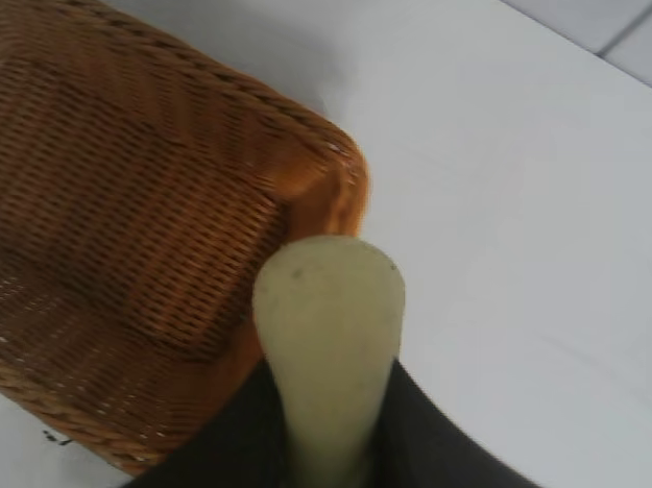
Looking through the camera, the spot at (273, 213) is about 318 mm away.
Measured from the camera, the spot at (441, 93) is 330 mm away.
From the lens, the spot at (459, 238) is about 323 mm away.
